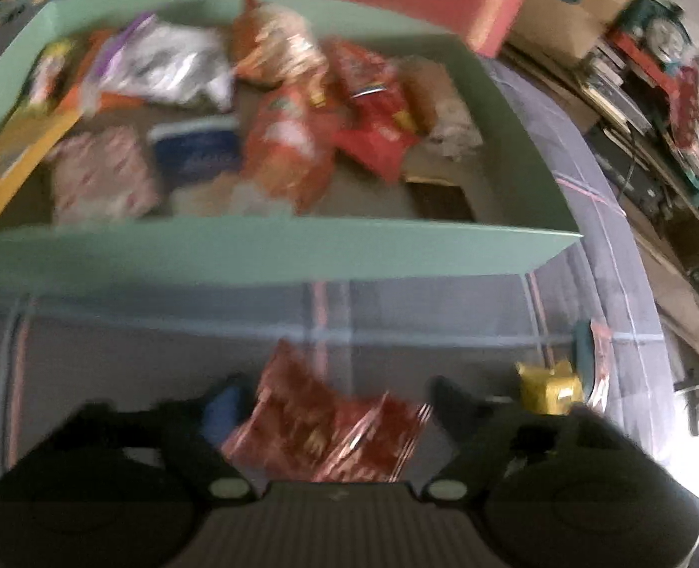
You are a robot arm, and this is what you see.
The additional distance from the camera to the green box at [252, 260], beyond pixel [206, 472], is 0.094 metres.
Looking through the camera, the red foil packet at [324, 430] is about 0.142 metres away.
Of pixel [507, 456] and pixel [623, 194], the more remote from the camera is pixel [623, 194].
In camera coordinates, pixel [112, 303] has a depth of 0.152 metres.
